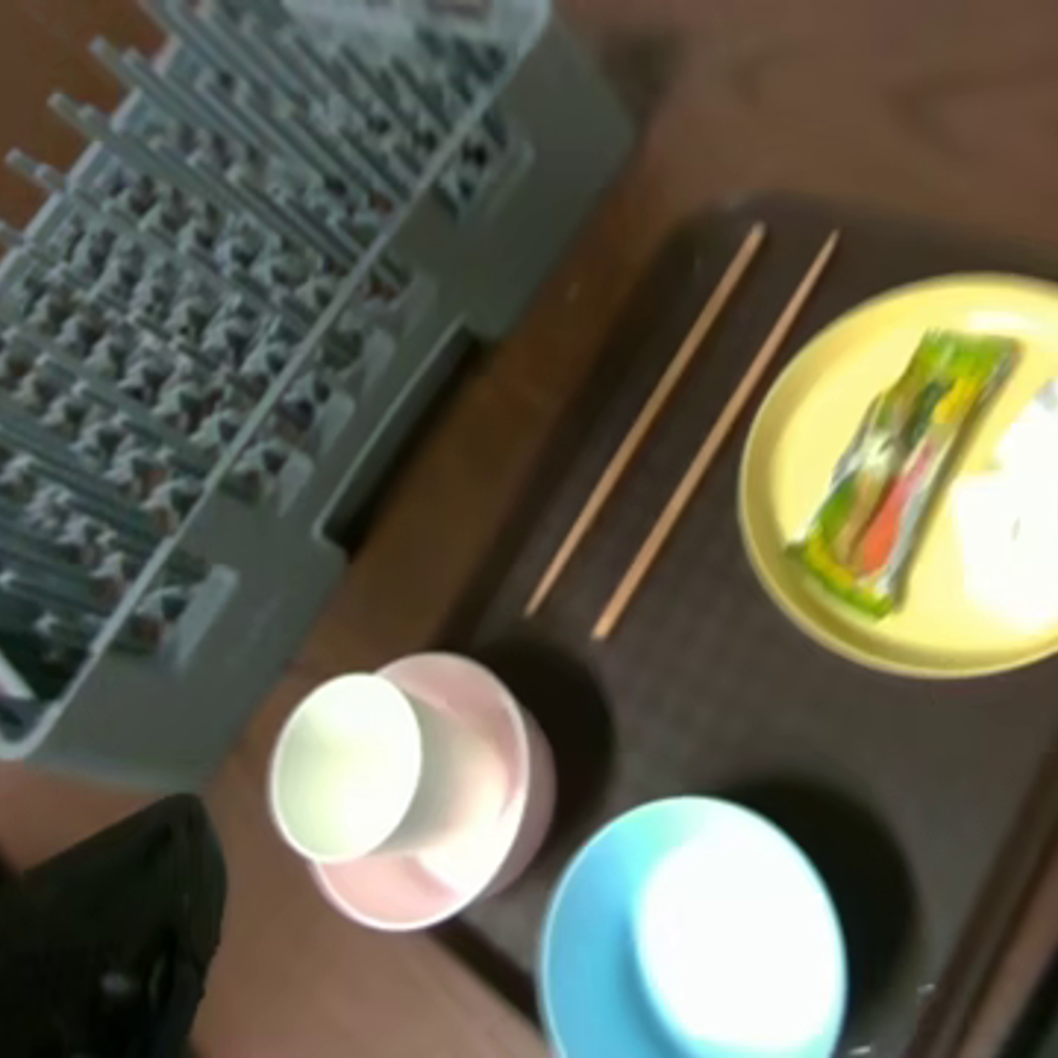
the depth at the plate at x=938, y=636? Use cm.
40.0 centimetres
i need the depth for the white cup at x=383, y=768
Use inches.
15.3 inches
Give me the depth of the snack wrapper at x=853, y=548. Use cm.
41.9 centimetres
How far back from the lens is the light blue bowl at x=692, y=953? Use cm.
39.1 centimetres
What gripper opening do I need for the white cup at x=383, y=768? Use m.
0.096 metres
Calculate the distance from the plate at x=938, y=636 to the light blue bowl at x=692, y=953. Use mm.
166 millimetres
